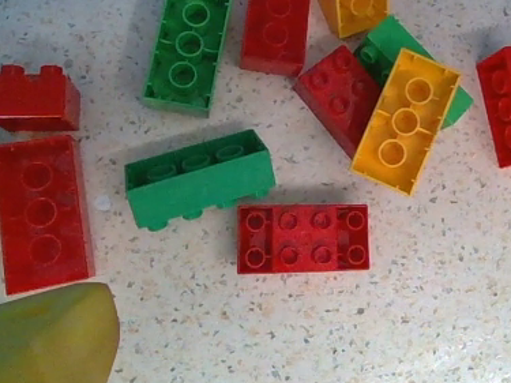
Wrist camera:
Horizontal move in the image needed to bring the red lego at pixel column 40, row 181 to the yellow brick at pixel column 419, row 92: right.
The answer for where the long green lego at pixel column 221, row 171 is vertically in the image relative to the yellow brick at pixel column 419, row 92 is down.
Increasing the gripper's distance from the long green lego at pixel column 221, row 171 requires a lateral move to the right.
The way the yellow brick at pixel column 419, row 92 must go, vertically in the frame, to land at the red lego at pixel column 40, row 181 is down.
